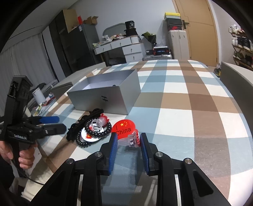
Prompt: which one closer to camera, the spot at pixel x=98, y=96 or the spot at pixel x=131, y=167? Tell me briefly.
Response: The spot at pixel x=131, y=167 sits closer.

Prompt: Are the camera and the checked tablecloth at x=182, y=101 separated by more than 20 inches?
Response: no

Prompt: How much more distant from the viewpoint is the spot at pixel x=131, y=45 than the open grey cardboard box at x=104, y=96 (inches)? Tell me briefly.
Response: 49.5 inches, approximately.

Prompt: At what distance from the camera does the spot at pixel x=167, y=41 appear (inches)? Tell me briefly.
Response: Estimated at 60.3 inches.

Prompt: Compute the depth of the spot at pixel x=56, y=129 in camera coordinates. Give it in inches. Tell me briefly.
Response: Approximately 4.9 inches.

